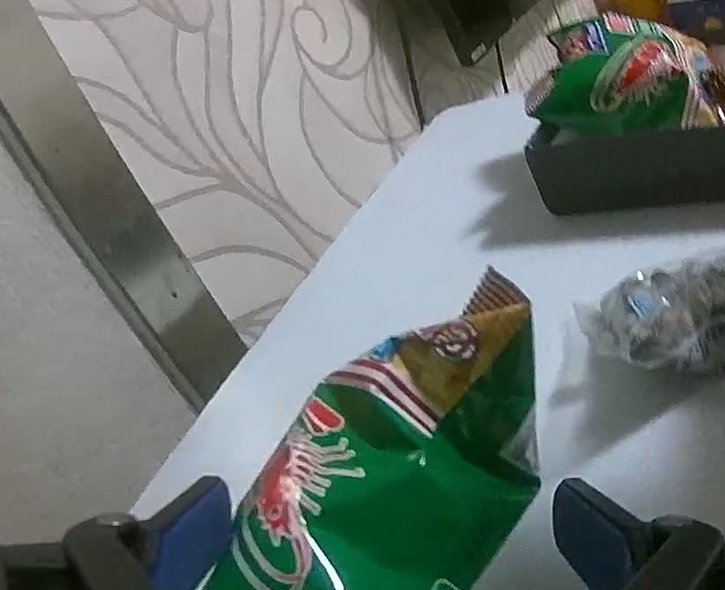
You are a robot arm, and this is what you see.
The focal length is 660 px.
Estimate the distance that separates pixel (682, 24) and pixel (65, 20). I need it in inches.

Approximately 54.3 in

I'd like the distance from the camera to pixel (65, 20). I need it in inches.

Approximately 16.4 in

what is distance of pixel (65, 44) to the camera
I need it in inches.

Approximately 16.4 in

Calculate the distance from pixel (613, 70) to pixel (65, 44). I need it in inches.

Approximately 14.4 in

Is pixel (94, 132) set back farther from the camera than pixel (682, 24)? Answer yes or no.

No

Which one is farther, camera-wise: pixel (705, 384) or pixel (613, 70)?

Pixel (613, 70)

Depth of pixel (404, 137) from the viewer (inches)?

Approximately 29.2 in

